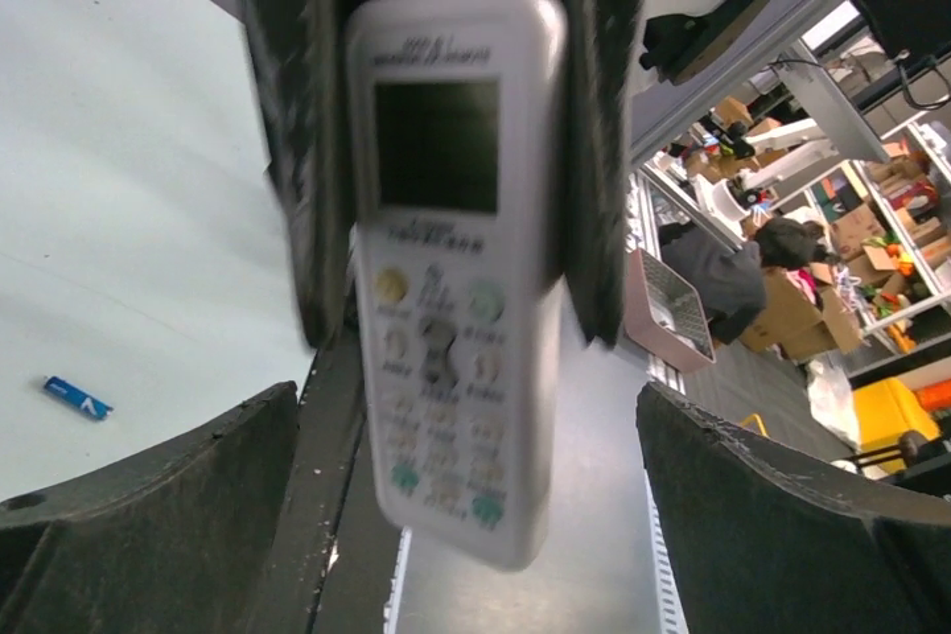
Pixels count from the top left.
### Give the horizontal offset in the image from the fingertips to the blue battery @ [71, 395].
Close to 27.0 cm left.

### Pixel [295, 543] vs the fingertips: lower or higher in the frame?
In the frame, pixel [295, 543] appears lower than the fingertips.

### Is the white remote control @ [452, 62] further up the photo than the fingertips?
Yes.

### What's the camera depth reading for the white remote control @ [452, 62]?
I'd estimate 10.6 cm.

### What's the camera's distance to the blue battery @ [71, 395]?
The blue battery @ [71, 395] sits about 37.9 cm away.

